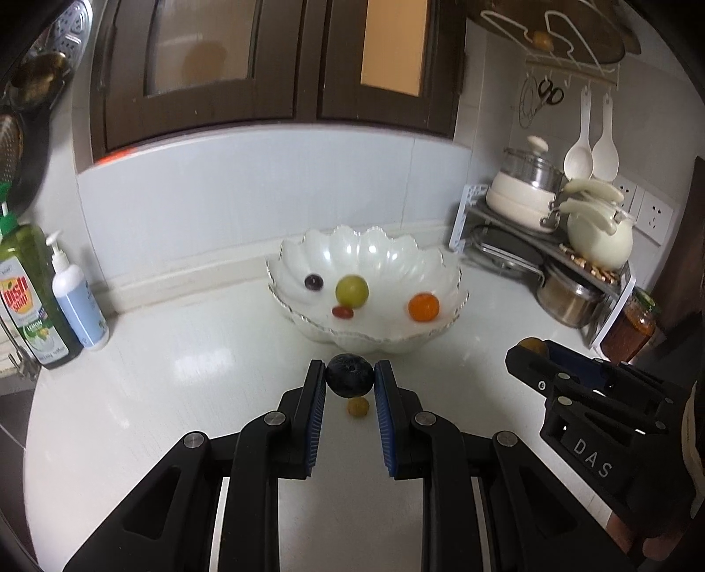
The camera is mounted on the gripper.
The camera depth at the dark grape at (314, 282) is 41 cm.
The distance from the camera to the small red fruit at (343, 312) comes out to 37 cm.
Between the orange fruit at (424, 307) and pixel (287, 499), the distance is 29 cm.
For the orange fruit at (424, 307) versus the dark blueberry at (349, 376), the deeper object is the orange fruit.
In the comparison between the green fruit at (351, 291) and the small yellow fruit at (358, 407), the closer to the camera is the small yellow fruit.
The camera depth at the white scalloped bowl at (309, 247) is 45 cm.
The estimated depth of pixel (225, 198) from the camera is 36 cm.
